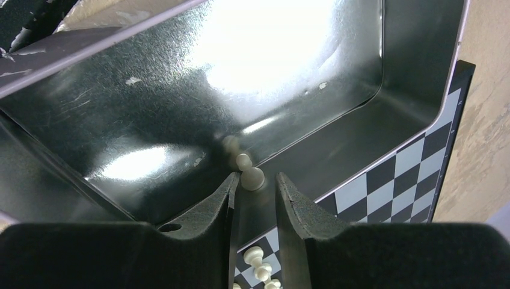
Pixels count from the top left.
- Along the approach vector, what's the offset from the TCP to the white pawn at (252, 176) in cm?
- 0.6 cm
- What lateral offset separates the white pawn at (252, 176) from the gripper's fingertips in cm?
- left 0.3 cm
